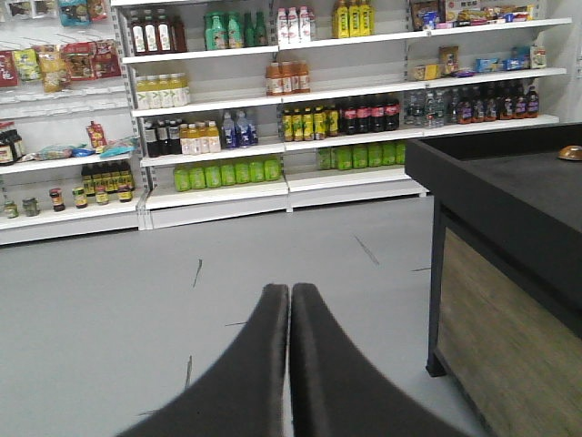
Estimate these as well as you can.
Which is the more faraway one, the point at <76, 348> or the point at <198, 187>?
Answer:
the point at <198, 187>
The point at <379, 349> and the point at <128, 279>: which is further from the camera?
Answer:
the point at <128, 279>
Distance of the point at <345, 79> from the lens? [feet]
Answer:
9.9 feet
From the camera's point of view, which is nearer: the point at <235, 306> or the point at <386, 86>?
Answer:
the point at <235, 306>
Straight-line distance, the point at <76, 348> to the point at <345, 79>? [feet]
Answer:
7.4 feet
